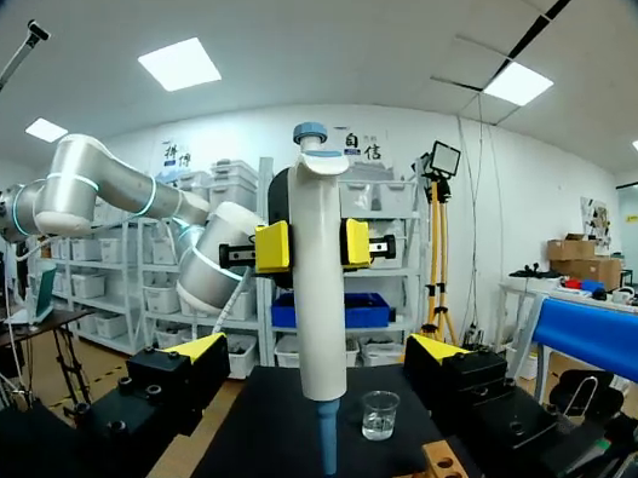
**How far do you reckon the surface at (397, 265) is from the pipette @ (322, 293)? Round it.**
A string stretched from the surface at (397, 265) to the pipette @ (322, 293) would measure 1.8 metres.

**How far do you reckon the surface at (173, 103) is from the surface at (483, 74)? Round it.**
A string stretched from the surface at (173, 103) to the surface at (483, 74) would measure 3.1 metres.

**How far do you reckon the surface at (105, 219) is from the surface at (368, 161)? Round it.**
A string stretched from the surface at (105, 219) to the surface at (368, 161) would measure 2.9 metres.

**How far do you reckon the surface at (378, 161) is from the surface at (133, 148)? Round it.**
A string stretched from the surface at (378, 161) to the surface at (133, 148) would measure 2.9 metres.

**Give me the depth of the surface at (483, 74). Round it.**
The surface at (483, 74) has a depth from the camera of 1.6 metres.

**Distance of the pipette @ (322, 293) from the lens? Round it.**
As far as I can tell, the pipette @ (322, 293) is 0.1 metres from the camera.

